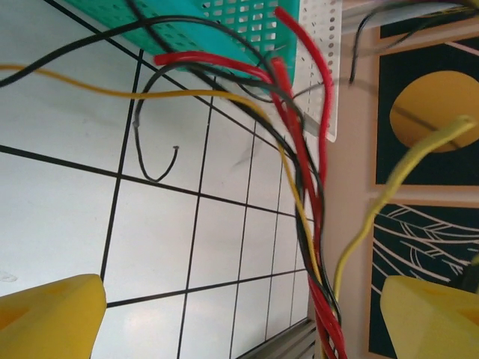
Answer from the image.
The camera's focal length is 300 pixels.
Operator: For the fingers to point straight at the teal basket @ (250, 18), how much horizontal and vertical travel is needed?
Robot: 0.008 m to the right and 0.086 m up.
Operator: what's the forward distance to the teal basket from the fingertips along the gripper's axis
Robot: 0.239 m.
